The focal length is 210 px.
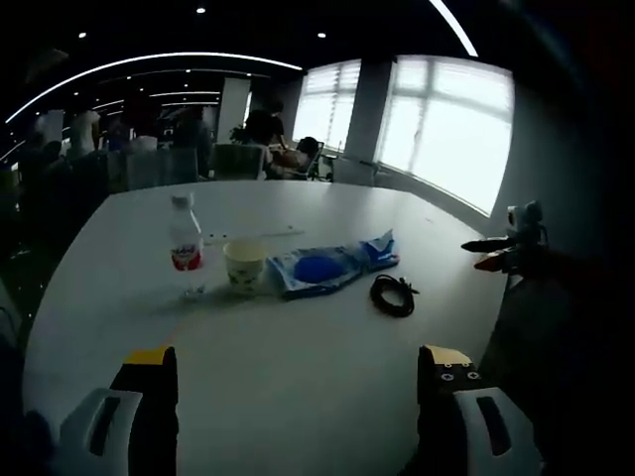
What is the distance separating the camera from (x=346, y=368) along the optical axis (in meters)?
0.26

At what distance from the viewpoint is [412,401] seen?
0.21 m

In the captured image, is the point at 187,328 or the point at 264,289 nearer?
the point at 187,328

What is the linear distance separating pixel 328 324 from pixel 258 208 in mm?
464

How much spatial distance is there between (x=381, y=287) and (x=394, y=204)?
672 mm

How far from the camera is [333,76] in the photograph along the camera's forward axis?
281.3cm

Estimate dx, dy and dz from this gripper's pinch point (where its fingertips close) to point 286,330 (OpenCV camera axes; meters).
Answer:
(-0.030, 0.070, 0.175)

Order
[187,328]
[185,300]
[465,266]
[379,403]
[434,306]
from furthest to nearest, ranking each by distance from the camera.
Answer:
[465,266] > [434,306] > [185,300] > [187,328] > [379,403]

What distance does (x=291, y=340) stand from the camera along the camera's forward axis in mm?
286

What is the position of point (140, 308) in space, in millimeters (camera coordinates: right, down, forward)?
(-288, 101, 267)

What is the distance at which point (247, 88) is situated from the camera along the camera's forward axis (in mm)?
4016

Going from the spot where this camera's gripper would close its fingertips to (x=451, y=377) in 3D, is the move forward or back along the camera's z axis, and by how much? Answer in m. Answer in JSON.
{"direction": "back", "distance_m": 0.061}

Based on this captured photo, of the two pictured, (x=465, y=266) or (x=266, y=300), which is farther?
(x=465, y=266)

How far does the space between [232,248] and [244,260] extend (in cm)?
3.1

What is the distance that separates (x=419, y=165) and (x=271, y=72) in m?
4.15

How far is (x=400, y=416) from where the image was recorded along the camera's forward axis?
0.622 feet

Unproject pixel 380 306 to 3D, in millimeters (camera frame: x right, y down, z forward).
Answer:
(135, 105, 365)

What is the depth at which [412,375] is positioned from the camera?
0.24 m

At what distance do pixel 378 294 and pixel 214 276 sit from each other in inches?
12.43

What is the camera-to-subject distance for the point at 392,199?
1016 mm

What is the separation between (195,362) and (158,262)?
0.26 m

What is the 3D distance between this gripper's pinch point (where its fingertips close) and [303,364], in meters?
0.17

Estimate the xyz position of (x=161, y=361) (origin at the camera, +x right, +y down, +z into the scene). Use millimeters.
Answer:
(-70, 53, 72)

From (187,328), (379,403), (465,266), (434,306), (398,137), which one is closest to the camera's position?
(379,403)

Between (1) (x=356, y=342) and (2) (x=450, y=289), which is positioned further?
(2) (x=450, y=289)

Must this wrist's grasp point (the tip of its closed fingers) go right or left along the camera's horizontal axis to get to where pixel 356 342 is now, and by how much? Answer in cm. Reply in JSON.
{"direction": "right", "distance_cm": 7.7}

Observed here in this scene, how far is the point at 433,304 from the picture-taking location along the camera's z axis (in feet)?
1.25
